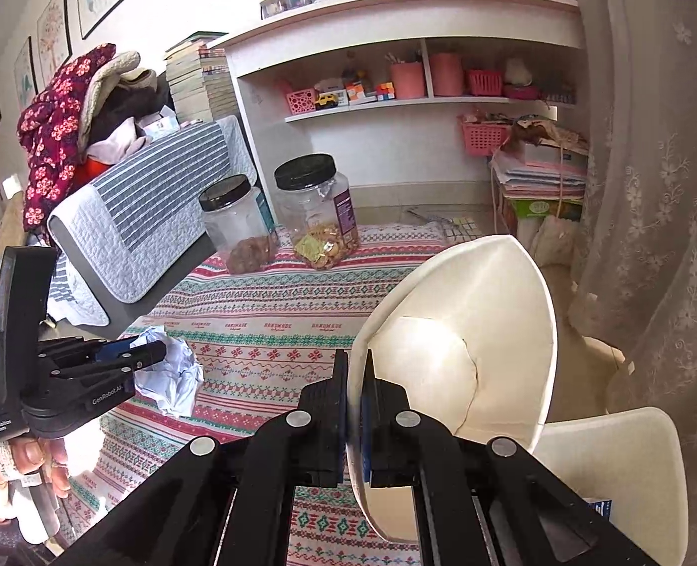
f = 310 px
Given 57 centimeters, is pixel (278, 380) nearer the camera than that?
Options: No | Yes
Yes
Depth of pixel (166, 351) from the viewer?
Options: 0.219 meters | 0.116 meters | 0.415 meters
0.219 meters
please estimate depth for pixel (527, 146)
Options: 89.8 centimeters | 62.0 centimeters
62.0 centimeters
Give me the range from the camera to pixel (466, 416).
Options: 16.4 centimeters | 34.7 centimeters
16.4 centimeters
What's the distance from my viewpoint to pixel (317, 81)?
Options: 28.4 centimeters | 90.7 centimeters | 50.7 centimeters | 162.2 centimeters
90.7 centimeters
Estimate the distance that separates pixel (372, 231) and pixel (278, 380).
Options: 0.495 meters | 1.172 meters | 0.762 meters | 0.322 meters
0.322 meters
